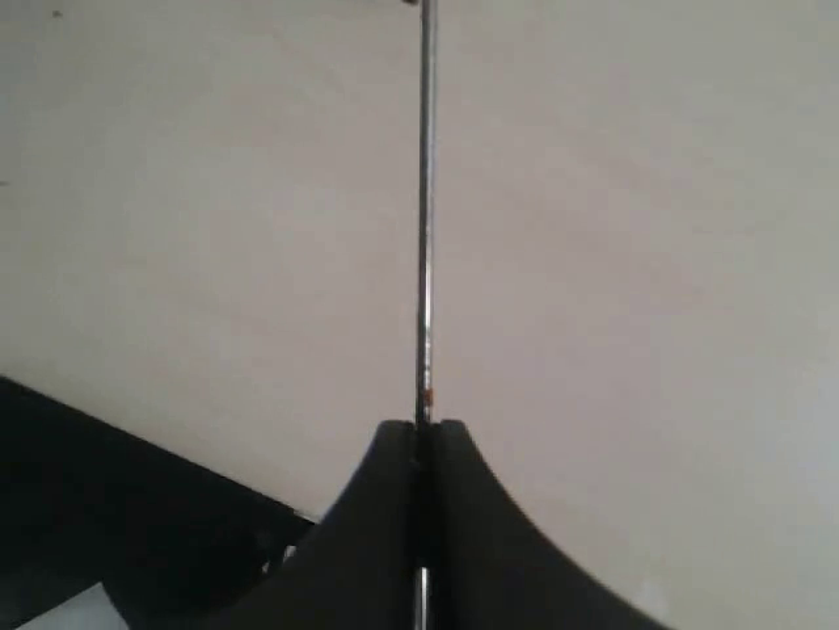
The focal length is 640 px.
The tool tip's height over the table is 16 cm.
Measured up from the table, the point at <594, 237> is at 0 cm.
